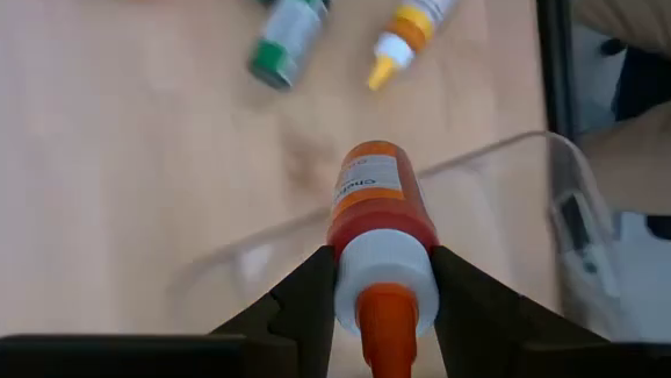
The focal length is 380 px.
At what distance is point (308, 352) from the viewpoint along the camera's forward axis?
0.211 ft

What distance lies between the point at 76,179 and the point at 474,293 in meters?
0.316

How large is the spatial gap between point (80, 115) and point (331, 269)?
29.1cm

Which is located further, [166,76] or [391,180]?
[166,76]

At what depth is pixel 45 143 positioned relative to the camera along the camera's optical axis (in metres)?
0.290

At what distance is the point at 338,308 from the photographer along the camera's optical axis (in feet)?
0.308

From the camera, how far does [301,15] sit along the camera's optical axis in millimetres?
275

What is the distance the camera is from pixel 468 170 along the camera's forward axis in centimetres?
32.2

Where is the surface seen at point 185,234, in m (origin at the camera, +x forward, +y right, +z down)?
(0.300, -0.119, 0.036)

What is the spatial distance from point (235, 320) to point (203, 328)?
0.269 m

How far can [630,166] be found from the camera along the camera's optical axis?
329 millimetres

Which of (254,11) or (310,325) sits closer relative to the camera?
(310,325)

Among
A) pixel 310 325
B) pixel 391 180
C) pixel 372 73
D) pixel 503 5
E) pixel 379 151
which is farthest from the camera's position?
pixel 503 5

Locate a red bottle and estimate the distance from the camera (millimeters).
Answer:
(379,211), 105 millimeters

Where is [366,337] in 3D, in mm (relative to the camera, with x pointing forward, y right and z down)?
(83, 7, 33)

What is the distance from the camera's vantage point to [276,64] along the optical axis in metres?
0.273

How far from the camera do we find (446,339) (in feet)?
0.282

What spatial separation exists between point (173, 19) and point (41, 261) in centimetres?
21.3
